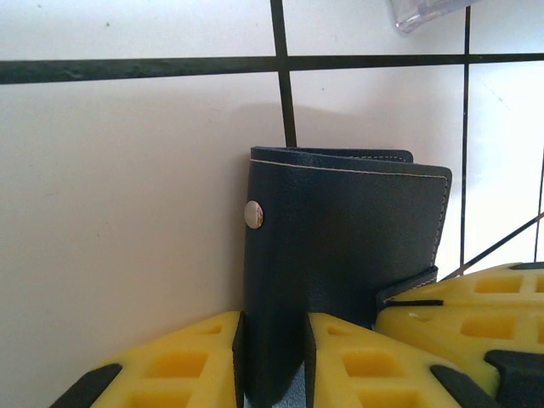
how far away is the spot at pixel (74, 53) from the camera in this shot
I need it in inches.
2.6 inches
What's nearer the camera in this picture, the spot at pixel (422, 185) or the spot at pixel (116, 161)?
the spot at pixel (116, 161)
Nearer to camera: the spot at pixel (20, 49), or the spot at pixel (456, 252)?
the spot at pixel (20, 49)
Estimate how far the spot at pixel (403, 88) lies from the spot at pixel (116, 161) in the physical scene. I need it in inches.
4.0 inches
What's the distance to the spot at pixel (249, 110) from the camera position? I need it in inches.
3.5 inches
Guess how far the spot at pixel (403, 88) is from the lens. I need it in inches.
4.8 inches
